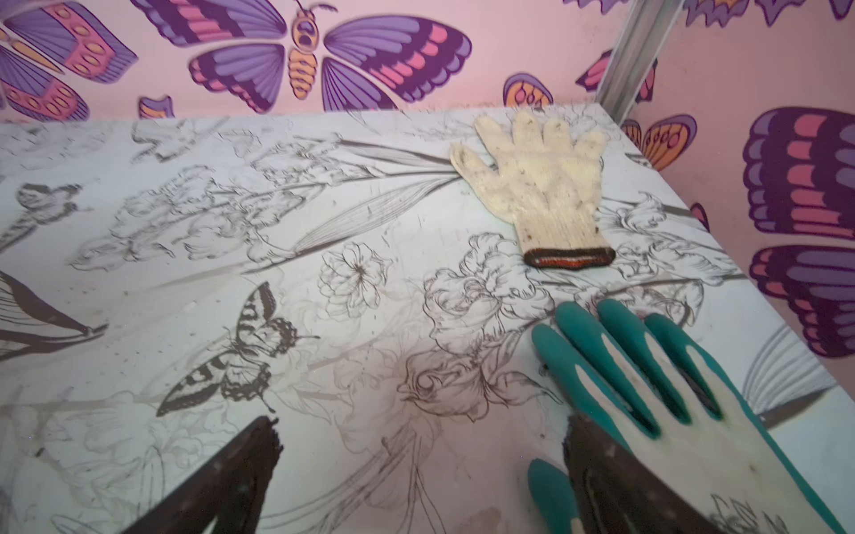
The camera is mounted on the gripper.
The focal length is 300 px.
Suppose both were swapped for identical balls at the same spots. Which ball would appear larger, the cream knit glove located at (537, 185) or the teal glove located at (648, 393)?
the teal glove

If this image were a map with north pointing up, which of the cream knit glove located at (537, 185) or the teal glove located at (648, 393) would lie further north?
the cream knit glove

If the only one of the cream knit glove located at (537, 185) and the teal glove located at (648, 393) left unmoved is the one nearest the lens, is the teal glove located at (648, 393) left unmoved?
yes

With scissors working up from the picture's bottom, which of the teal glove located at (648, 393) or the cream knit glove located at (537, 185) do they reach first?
the teal glove

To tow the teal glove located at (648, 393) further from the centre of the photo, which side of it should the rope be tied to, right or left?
right

